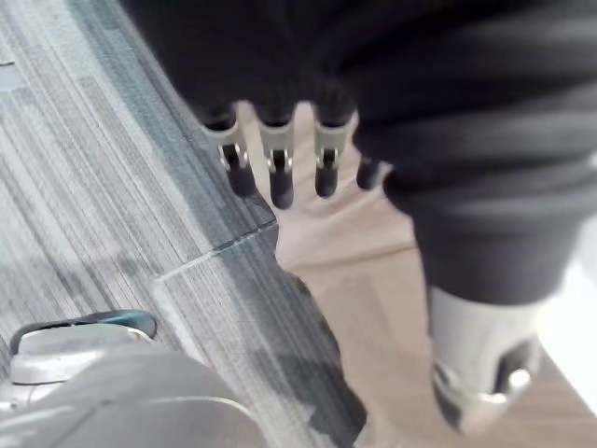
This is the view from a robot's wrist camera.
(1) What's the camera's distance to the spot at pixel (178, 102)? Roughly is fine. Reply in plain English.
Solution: Approximately 26 inches.
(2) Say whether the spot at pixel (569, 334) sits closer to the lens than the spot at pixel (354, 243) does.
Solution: Yes
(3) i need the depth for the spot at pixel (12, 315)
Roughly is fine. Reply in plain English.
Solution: I'd say 17 inches.
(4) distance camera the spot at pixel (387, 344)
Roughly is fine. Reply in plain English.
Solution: 14 inches, roughly.
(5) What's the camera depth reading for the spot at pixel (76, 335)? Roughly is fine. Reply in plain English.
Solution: Around 11 inches.
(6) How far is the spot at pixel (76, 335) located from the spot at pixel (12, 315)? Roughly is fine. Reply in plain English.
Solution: About 11 inches, straight-line.
